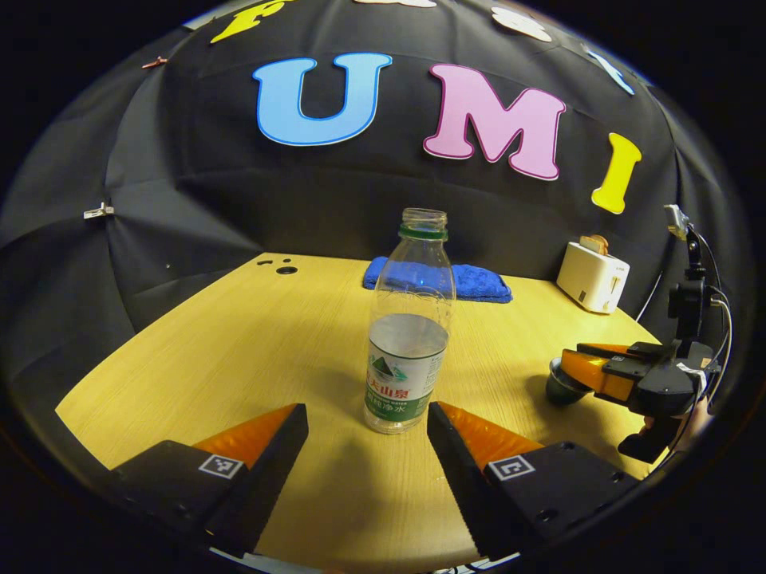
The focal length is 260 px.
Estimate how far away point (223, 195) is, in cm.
54.7
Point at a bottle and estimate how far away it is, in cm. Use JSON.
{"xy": [414, 289], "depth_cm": 15.6}
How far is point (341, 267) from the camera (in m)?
0.626
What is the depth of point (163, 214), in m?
0.499
